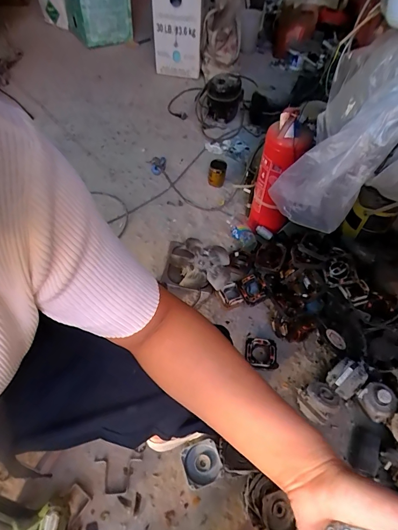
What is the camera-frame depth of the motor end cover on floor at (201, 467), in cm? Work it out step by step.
Edges: (194, 442), (208, 485)
Actual size parallel to the image plane: about 10.1 cm
Size in pixels = sqrt((208 - 194)^2 + (485 - 442)^2) = 45 px
Focal length: about 340 px
Depth = focal length * actual size / size in pixels = 340 * 10.1 / 45 = 76.3 cm
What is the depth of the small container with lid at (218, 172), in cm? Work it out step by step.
Edges: (219, 159), (214, 187)
Actual size parallel to the image plane: about 10.9 cm
Size in pixels = sqrt((219 - 214)^2 + (187 - 159)^2) = 28 px
Depth = focal length * actual size / size in pixels = 340 * 10.9 / 28 = 132.4 cm
